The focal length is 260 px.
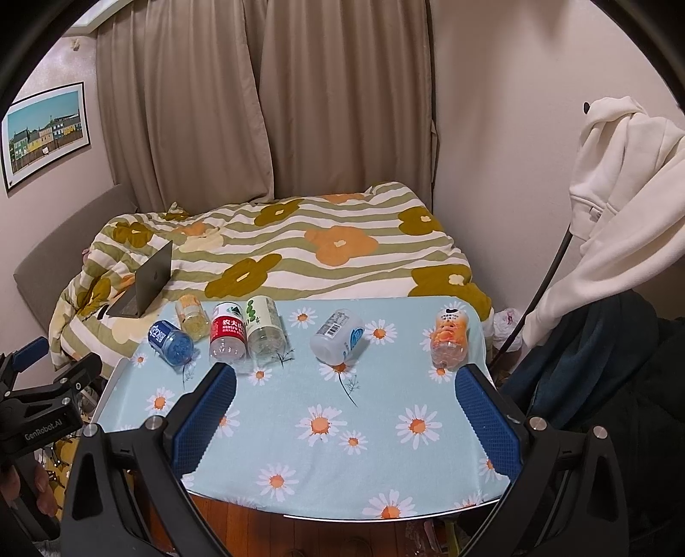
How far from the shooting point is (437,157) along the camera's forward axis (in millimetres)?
1322

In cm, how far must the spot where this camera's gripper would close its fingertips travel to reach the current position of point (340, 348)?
25.6

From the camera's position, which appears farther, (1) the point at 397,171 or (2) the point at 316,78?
(1) the point at 397,171

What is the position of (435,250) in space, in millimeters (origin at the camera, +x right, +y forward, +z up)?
(332, 898, 151)

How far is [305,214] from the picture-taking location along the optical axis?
1.21 m

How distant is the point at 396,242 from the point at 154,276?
0.99 metres

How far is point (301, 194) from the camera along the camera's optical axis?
159.3 centimetres

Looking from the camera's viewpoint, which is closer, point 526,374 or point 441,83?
point 526,374

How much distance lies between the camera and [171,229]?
4.131ft

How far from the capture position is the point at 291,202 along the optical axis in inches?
54.91

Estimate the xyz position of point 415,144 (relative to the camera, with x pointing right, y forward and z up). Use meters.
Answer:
(0.439, 1.368, 0.893)

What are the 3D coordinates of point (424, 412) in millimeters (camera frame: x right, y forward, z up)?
(116, 336, -172)

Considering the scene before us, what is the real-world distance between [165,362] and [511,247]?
106.7cm

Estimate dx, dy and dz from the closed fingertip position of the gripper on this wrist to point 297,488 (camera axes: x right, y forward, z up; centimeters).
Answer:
(-5.8, 13.1, -20.9)

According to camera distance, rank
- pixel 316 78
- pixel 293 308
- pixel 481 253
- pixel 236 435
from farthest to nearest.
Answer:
pixel 316 78 > pixel 481 253 > pixel 293 308 > pixel 236 435

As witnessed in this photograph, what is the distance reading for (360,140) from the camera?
143.0 centimetres

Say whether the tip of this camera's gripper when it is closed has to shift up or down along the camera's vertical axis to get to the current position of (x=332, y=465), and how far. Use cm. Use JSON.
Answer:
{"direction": "down", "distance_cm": 18.6}

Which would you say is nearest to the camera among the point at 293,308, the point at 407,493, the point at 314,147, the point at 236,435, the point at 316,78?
the point at 407,493

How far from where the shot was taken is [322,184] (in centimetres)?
156.0

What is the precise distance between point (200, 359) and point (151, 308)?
2.111 ft

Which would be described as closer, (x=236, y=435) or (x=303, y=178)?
(x=236, y=435)

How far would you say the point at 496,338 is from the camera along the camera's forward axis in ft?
2.50

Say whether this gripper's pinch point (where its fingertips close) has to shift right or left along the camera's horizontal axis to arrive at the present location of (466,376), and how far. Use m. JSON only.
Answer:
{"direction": "right", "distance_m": 0.052}

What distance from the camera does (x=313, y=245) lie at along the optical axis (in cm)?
101.8

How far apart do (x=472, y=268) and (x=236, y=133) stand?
1.48 metres

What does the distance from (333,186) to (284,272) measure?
92.7cm

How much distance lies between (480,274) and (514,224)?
32.0 centimetres
